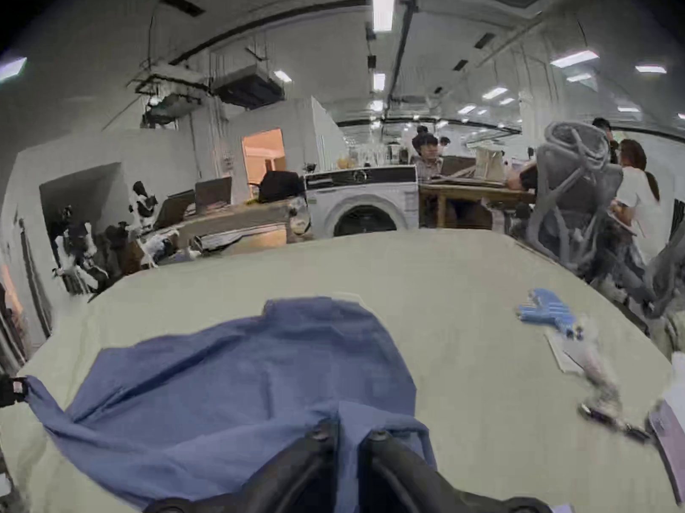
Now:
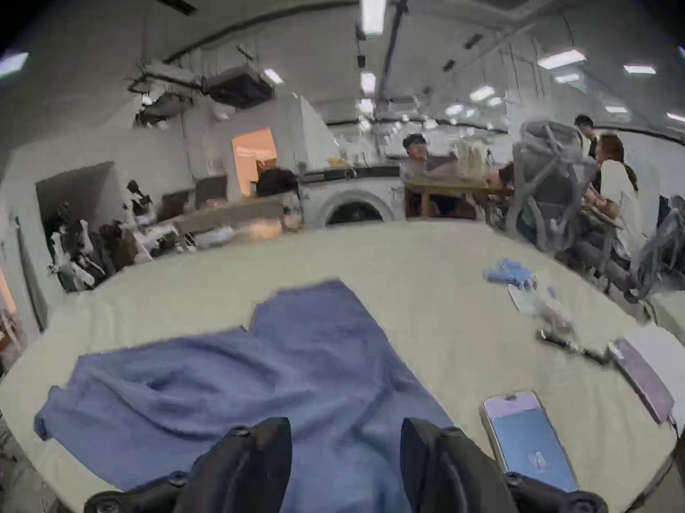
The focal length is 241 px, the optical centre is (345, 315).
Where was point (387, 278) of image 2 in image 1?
[403, 315]
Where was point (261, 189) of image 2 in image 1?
[266, 193]
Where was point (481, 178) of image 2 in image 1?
[500, 182]
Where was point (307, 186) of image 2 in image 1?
[314, 190]
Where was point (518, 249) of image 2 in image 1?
[548, 271]
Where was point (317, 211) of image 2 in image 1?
[325, 215]
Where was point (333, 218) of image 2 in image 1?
[342, 222]
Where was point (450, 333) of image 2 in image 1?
[481, 411]
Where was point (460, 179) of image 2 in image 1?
[477, 183]
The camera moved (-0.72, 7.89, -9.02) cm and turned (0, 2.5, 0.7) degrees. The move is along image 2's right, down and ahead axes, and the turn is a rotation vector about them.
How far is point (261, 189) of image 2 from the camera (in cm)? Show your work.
Same point in image 1: (266, 193)
Lens distortion: too large to triangulate
Depth ≈ 119.3 cm
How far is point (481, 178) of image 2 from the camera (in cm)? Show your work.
Same point in image 1: (500, 182)
Lens distortion: too large to triangulate
Depth ≈ 113.4 cm
